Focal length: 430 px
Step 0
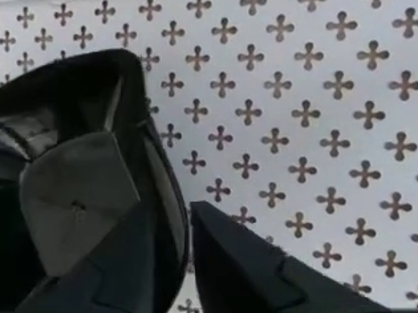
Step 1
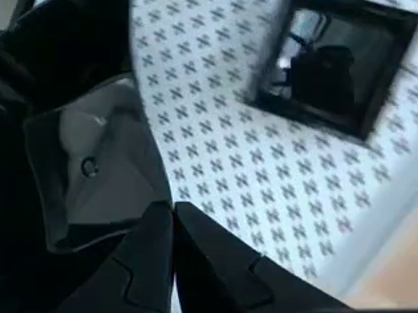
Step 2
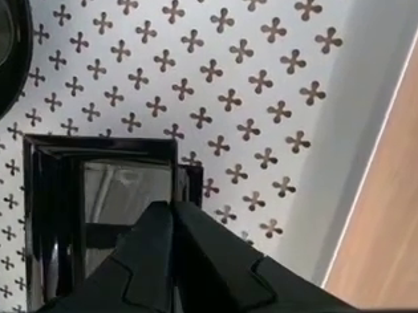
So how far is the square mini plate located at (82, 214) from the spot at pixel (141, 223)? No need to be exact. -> I get 2in.
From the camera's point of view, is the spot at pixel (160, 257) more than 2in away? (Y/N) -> Y
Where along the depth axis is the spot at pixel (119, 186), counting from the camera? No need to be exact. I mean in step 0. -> That's 5in.
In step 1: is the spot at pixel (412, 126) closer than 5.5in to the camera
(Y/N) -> N
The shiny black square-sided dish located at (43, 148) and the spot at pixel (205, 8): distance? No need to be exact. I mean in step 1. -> Approximately 5in.
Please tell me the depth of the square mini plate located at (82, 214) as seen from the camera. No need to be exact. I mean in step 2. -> Around 5in.
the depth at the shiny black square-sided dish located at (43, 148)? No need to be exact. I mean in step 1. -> I'd estimate 5in.
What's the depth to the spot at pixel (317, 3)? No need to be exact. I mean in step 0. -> About 5in from the camera.
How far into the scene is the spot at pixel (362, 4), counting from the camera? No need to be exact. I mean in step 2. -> It's 5in away.
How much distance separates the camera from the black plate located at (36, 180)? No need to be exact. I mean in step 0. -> That's 5in.
